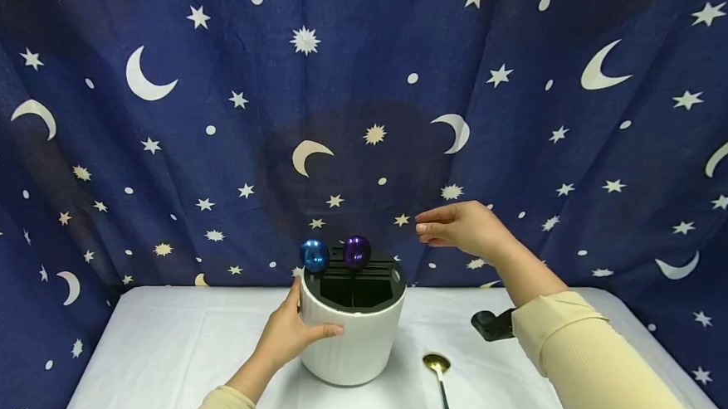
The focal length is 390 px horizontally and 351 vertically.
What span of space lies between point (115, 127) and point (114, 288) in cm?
41.6

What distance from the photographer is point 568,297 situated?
376 millimetres

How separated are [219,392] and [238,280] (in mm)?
368

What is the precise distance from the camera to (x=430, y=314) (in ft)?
2.489

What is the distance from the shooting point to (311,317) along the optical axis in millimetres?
523

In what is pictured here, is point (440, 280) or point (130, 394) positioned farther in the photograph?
point (440, 280)

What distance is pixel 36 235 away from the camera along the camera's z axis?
1.594 ft

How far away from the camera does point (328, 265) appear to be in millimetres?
542

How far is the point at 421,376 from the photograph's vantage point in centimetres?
64.4

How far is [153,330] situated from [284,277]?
10.57 inches

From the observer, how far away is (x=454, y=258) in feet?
2.468

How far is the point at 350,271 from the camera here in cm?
54.5

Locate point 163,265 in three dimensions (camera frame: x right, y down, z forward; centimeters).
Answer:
(-39.5, 13.4, 71.0)

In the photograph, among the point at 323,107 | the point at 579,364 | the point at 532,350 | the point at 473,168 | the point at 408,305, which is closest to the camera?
the point at 579,364

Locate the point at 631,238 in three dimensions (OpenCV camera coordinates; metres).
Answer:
(0.470, 0.071, 0.805)

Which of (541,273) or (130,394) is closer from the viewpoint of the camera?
(541,273)

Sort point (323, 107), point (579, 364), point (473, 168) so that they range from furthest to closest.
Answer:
1. point (473, 168)
2. point (323, 107)
3. point (579, 364)

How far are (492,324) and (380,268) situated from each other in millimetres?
177

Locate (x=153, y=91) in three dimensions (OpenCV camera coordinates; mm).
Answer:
(-263, -160, 463)

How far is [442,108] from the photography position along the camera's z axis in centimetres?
57.7

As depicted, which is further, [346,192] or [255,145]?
[346,192]

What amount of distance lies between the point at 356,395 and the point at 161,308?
410mm

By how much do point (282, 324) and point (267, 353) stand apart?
0.045m
